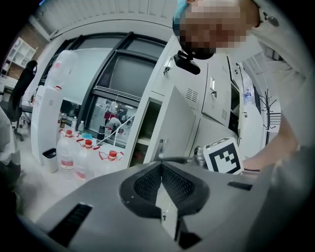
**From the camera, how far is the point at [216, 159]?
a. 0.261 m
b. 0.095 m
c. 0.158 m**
b

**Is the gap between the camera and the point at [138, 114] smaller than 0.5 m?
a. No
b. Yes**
b

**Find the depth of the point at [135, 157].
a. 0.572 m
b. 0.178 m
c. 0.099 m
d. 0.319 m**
a

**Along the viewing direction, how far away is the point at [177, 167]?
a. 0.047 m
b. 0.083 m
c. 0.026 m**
b

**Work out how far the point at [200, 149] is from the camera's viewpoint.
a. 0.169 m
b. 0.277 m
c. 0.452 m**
a

